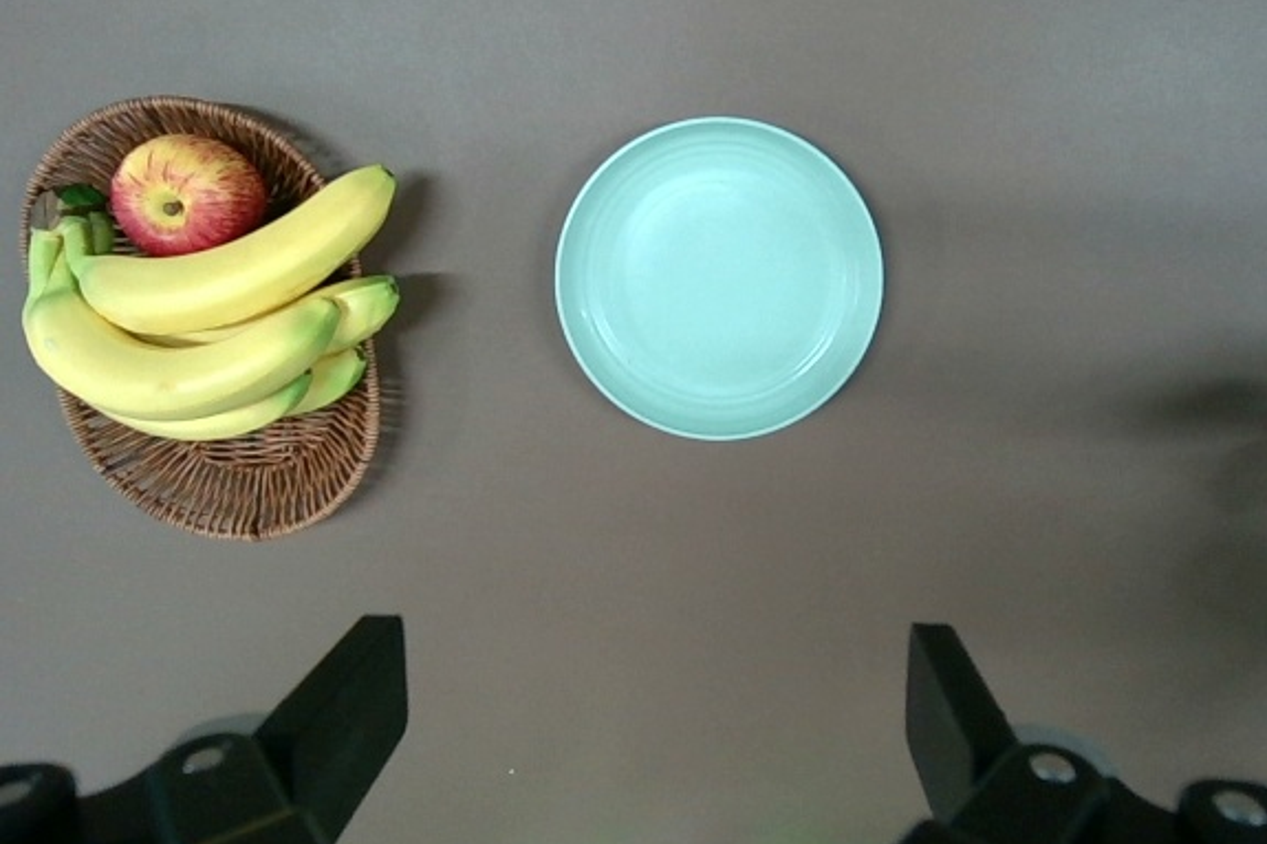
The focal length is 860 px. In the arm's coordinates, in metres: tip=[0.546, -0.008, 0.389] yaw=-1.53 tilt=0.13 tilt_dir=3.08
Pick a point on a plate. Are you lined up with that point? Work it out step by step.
Plate: at (717, 272)
Going straight down, the gripper lands at: (703, 314)
Gap right in the picture ≈ 0.009 m
Gap up in the picture ≈ 0.027 m
Picture right, in the arm's axes = (cos(yaw), sin(yaw)) = (cos(-1.53), sin(-1.53)) = (0.041, -0.999)
Picture up, in the arm's axes = (-sin(yaw), cos(yaw)) = (0.999, 0.041)
Move = gap right × picture right + gap up × picture up = 0.009 × (0.041, -0.999) + 0.027 × (0.999, 0.041) = (0.027, -0.008) m
Target = tip + move = (0.546, -0.008) + (0.027, -0.008) = (0.573, -0.016) m
Distance to move = √(0.027² + (-0.008)²) = 0.028 m
Lined up (within 0.02 m)? 0.028 ≥ 0.02, so no
